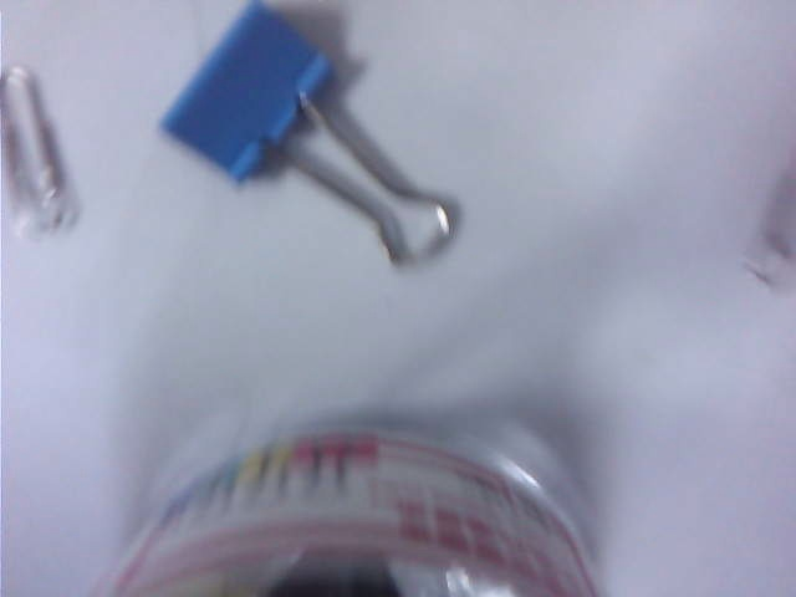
Operator: Determine the displacement, expressed in the gripper frame, that brings the fingertips to the blue clip near <250, 90>. Measure in m. Format: JSON Count right and down and forward as positive.
Robot: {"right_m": -0.016, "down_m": -0.063, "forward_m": 0.031}
Operator: how far to the paperclip near <35, 157> from the fingertips
Measure in m. Format: JSON
Robot: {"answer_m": 0.083}
